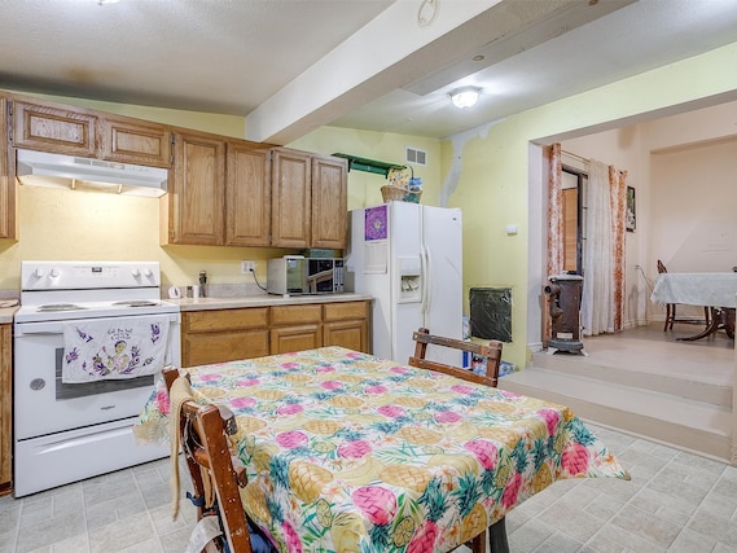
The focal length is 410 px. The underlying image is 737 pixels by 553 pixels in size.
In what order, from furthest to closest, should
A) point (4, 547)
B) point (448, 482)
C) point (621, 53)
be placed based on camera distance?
point (621, 53), point (4, 547), point (448, 482)

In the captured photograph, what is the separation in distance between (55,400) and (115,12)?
2019 mm

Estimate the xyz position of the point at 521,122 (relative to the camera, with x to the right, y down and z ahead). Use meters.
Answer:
(1.50, -1.51, 3.98)

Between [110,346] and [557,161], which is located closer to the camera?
[110,346]

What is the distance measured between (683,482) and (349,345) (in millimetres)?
2353

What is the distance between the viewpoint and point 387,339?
3589 mm

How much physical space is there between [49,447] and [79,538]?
0.63 m

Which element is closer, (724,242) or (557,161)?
(557,161)

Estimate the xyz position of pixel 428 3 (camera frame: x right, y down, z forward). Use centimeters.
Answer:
(27, -125, 187)

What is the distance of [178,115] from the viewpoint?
323 centimetres

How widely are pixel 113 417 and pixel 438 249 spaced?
9.08ft

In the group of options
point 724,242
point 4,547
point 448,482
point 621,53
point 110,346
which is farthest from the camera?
point 724,242

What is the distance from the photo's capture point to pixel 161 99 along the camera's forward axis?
3.01 metres

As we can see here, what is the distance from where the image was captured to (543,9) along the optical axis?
161cm

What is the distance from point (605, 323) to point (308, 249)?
4.11m

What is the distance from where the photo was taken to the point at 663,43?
2658 mm

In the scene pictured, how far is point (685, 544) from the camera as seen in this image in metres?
1.71

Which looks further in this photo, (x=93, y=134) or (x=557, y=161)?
(x=557, y=161)

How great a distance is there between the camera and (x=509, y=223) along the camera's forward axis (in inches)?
163

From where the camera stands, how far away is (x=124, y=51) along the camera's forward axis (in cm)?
236

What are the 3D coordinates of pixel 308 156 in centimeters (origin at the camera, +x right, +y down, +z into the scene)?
(-51, -105, 356)

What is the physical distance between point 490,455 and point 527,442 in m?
0.15

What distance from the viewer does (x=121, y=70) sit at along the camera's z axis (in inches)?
101
